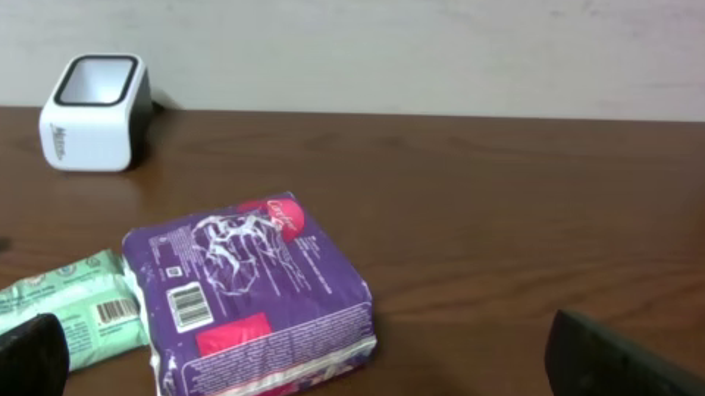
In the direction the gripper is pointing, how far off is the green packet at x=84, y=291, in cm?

16

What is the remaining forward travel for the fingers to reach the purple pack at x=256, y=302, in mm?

122

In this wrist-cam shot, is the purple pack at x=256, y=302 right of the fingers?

no

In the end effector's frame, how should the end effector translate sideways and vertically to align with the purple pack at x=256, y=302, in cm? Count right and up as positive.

(-2, -8)

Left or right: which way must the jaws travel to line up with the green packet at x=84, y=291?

left

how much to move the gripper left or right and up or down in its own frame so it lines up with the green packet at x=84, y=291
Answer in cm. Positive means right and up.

(-13, -11)

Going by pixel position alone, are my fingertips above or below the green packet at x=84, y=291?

below

